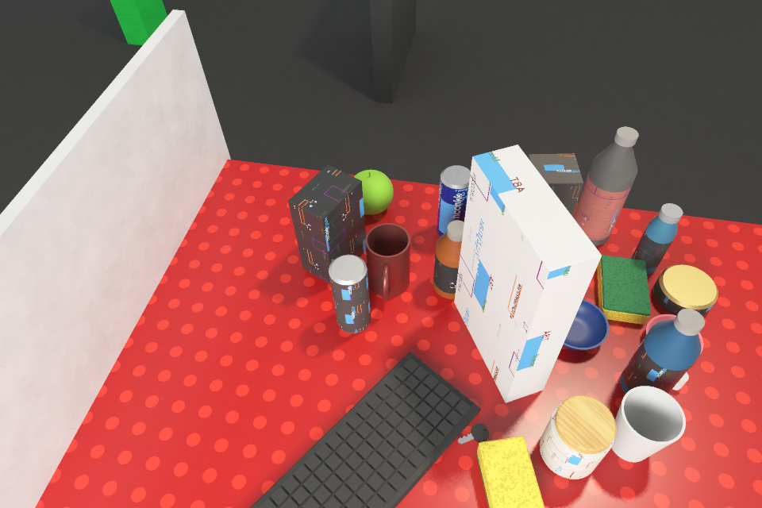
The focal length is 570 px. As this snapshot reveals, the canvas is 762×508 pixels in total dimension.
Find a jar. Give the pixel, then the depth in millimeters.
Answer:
(577, 436), 661 millimeters

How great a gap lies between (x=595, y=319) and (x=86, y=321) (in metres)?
0.731

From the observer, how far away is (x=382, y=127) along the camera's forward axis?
88.25 inches

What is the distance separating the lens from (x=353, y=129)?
7.341 ft

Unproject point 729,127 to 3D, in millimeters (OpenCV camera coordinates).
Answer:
(1337, -485, 2179)

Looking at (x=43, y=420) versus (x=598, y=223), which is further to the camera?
(x=598, y=223)

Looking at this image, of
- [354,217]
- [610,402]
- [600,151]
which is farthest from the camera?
[600,151]

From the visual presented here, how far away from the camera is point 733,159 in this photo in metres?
2.066

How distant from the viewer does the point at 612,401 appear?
792 mm

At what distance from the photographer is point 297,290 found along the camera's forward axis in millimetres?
927

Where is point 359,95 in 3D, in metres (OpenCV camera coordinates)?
(-0.088, -0.662, 2.376)

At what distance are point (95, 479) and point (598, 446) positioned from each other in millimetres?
636

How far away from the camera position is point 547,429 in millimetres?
711

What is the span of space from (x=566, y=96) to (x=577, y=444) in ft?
6.426

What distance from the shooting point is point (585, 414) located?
26.66 inches

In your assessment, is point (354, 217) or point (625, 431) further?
point (354, 217)

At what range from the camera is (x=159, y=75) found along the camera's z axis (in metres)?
0.863

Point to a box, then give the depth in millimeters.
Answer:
(329,220), 819 millimeters

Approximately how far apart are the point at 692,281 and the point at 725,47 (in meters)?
2.173
